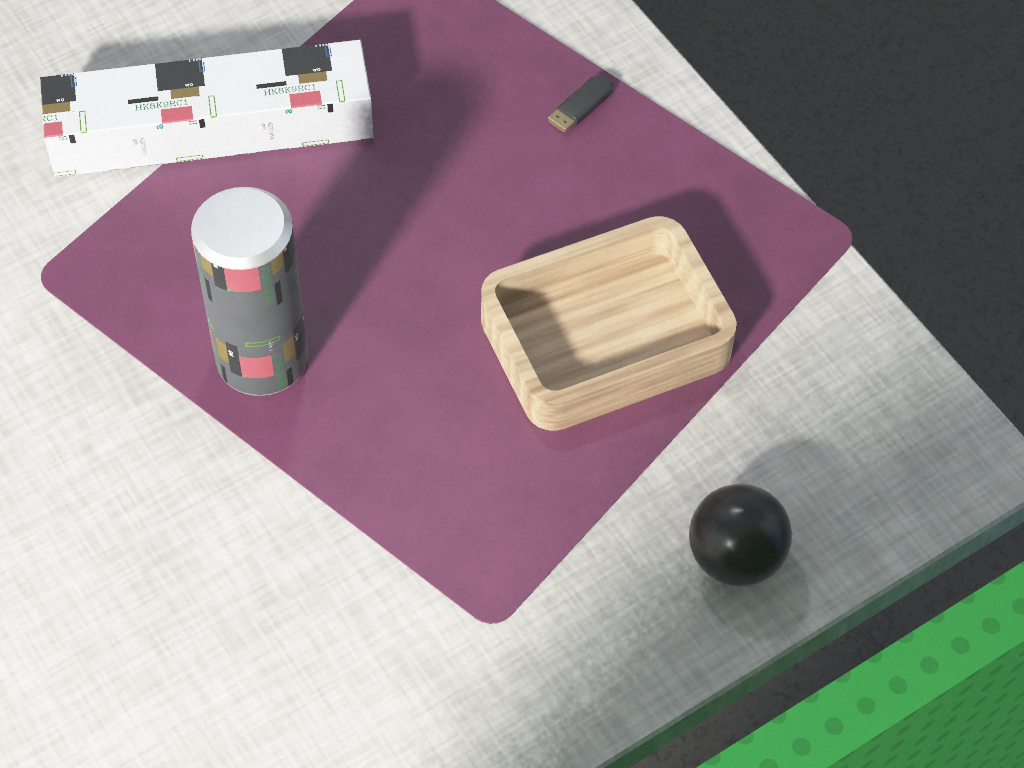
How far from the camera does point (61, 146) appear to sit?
1273 mm

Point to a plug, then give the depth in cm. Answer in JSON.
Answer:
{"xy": [581, 103], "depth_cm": 132.2}

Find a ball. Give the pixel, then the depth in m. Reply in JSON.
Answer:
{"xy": [740, 535], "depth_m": 1.118}

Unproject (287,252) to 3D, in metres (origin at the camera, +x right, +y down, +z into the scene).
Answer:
(-0.118, -0.069, 1.119)

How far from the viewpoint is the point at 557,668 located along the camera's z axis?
3.716 feet

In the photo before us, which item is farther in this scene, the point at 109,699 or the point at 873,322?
the point at 873,322

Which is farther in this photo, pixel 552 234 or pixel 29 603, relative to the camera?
pixel 552 234

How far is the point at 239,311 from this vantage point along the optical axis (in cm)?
113.9

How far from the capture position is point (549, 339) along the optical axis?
123.7cm

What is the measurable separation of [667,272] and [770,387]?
9.5cm

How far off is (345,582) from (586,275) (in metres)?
0.240

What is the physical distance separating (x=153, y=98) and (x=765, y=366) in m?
0.399

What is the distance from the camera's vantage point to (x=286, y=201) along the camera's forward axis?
129.0cm

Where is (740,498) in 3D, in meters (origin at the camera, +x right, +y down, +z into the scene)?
(0.121, 0.060, 1.127)

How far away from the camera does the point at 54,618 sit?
45.01 inches

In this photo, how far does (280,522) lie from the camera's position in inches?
46.31

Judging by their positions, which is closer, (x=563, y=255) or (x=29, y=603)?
(x=29, y=603)

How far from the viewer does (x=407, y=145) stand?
4.311 feet

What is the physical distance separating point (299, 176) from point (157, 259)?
0.336 feet
